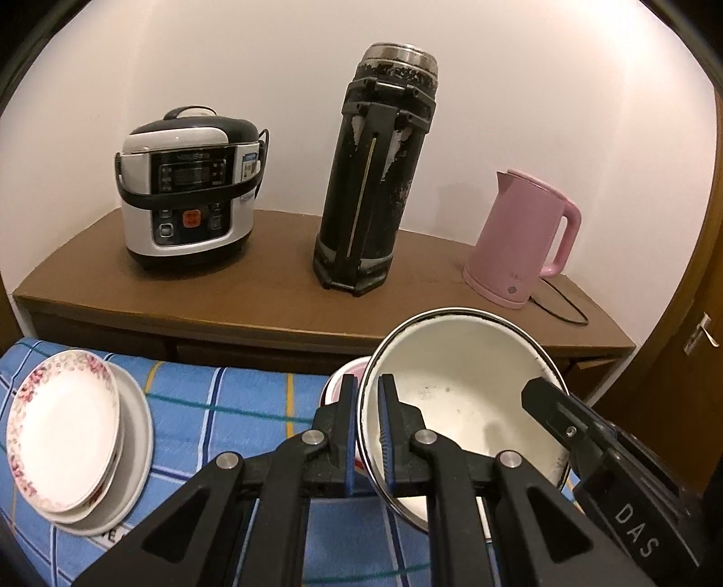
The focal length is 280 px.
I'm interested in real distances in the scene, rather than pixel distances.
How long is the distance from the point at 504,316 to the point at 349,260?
277 millimetres

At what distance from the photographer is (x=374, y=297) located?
1.230 ft

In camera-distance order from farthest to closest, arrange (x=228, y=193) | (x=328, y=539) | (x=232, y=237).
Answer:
1. (x=232, y=237)
2. (x=228, y=193)
3. (x=328, y=539)

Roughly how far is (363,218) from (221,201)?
0.174 meters

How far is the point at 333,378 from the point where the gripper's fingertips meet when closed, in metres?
0.098

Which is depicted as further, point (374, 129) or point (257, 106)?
point (257, 106)

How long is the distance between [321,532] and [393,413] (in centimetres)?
16.7

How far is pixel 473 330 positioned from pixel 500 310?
35.3 cm

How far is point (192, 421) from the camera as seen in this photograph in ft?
0.691

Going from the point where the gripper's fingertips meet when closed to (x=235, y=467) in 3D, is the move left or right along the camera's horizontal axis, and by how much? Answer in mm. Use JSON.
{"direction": "left", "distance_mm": 36}

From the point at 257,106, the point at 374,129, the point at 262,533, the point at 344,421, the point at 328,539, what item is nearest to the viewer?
the point at 262,533

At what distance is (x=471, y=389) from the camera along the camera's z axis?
0.478ft

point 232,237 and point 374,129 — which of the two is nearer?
point 374,129

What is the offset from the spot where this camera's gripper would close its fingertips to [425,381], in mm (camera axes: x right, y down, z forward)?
(33, 3, 11)

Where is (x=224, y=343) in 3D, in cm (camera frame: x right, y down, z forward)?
(-16.0, 3.8, 28.8)

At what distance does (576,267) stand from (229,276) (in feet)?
3.388

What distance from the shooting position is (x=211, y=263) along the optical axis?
35.2 centimetres

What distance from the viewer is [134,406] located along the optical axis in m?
0.193

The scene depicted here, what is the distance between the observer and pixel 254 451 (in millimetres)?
209

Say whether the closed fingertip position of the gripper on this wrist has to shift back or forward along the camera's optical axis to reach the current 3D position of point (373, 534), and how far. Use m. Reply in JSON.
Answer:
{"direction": "forward", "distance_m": 0.042}

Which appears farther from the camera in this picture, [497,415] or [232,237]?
[232,237]

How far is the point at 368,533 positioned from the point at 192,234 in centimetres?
36.4

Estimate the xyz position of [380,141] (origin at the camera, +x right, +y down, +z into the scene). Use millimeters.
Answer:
(16, -175, 248)

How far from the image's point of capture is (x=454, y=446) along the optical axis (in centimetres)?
7.2

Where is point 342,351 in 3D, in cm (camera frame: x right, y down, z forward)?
(-2.4, 4.6, 31.1)

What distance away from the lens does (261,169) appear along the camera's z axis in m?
0.330

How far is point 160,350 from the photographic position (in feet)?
0.900
